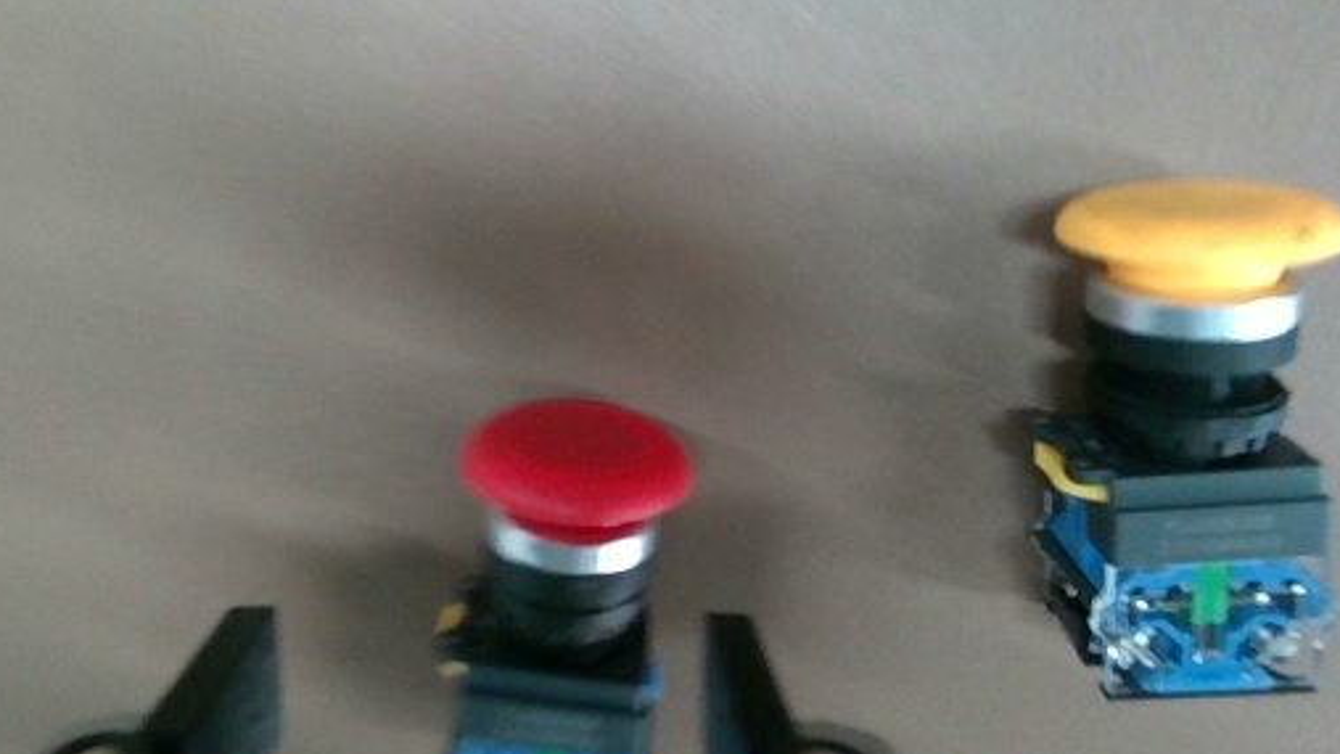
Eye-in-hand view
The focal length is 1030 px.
Can you estimate how wide the red-capped button near (x=577, y=469) actually is, in mm? Answer in JSON. -> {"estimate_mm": 39}
depth from camera for the red-capped button near (x=577, y=469)
I need it in mm. Answer in JSON. -> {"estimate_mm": 169}
What's the z-distance of the orange-yellow button near (x=1172, y=239) from the camera, in mm? Answer in JSON. -> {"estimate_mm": 151}
